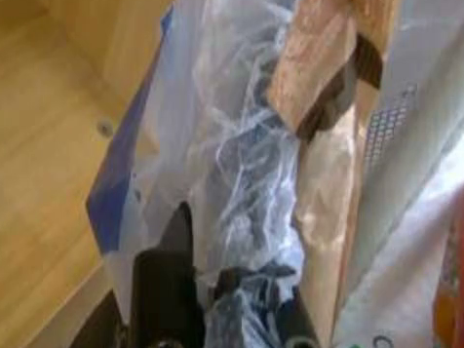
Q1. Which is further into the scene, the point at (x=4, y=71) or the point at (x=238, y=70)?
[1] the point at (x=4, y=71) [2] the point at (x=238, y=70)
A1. [1] the point at (x=4, y=71)

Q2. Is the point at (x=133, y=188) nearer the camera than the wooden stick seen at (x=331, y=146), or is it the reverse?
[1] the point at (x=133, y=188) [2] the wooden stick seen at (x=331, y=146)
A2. [2] the wooden stick seen at (x=331, y=146)

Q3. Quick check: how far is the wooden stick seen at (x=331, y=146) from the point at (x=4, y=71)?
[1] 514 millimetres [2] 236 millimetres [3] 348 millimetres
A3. [3] 348 millimetres

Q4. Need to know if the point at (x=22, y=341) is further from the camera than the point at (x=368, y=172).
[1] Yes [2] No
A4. [1] Yes

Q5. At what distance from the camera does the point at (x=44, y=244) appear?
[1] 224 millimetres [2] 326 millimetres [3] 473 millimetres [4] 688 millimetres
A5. [2] 326 millimetres

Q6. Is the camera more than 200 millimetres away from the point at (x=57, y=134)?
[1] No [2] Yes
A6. [2] Yes

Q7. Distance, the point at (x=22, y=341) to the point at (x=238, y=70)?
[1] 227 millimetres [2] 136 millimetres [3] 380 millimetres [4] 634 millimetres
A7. [1] 227 millimetres

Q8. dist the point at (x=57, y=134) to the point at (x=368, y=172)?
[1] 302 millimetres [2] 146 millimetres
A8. [1] 302 millimetres

